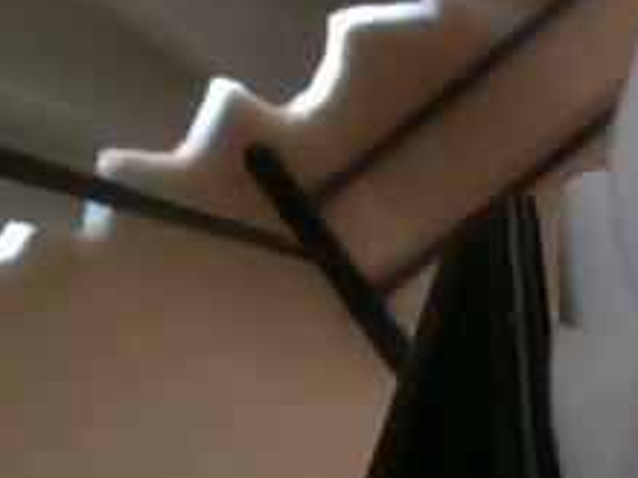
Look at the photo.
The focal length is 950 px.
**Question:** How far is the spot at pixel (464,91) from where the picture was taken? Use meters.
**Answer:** About 1.3 m.

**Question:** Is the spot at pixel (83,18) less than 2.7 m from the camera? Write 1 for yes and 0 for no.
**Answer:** 1

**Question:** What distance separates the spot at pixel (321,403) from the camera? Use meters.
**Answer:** About 1.3 m.

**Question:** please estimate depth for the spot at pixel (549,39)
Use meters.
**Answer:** About 1.3 m.

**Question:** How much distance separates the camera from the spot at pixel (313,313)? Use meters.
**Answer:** About 1.4 m.

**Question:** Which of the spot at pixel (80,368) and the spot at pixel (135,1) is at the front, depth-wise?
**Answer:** The spot at pixel (135,1).

